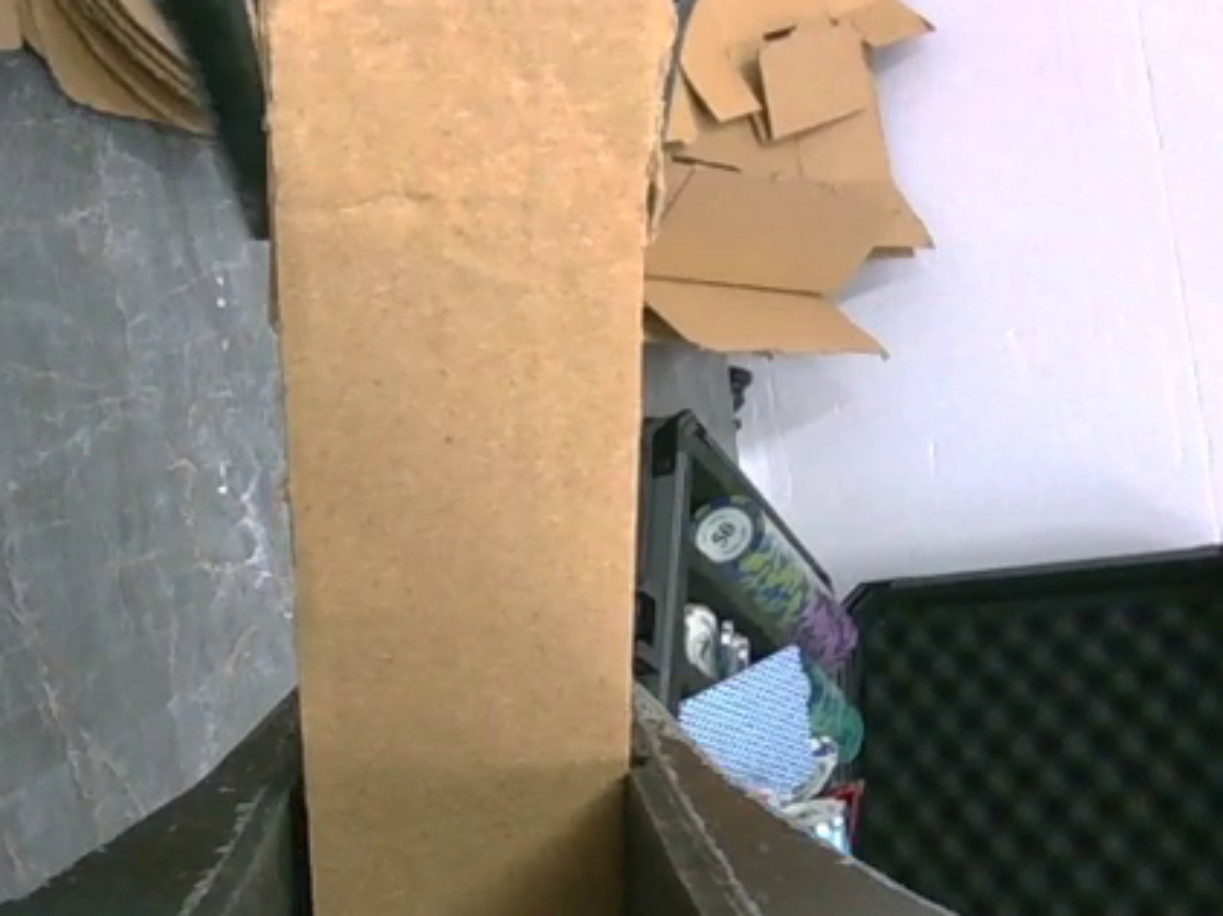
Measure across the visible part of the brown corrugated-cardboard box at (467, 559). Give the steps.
Physical size ≈ 2.8 cm
Opposite edges: (297, 559), (630, 559)
Size in pixels = 630 − 297 = 333 px
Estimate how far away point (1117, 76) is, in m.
0.656
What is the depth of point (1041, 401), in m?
0.667
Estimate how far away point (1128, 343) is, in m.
0.645
